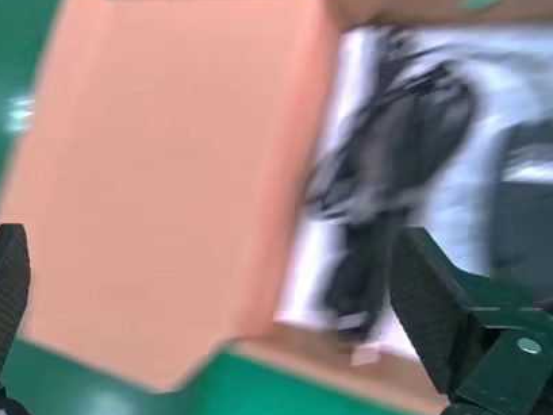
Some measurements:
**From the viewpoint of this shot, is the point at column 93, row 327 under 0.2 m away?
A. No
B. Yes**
A. No

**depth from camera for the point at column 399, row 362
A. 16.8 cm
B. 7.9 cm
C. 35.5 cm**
C. 35.5 cm

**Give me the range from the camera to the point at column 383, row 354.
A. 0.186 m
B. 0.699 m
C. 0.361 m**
C. 0.361 m

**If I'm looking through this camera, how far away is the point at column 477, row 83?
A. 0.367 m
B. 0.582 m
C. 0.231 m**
A. 0.367 m

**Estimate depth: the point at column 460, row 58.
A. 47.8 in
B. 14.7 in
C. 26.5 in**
B. 14.7 in

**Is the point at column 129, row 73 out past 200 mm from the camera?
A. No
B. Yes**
B. Yes

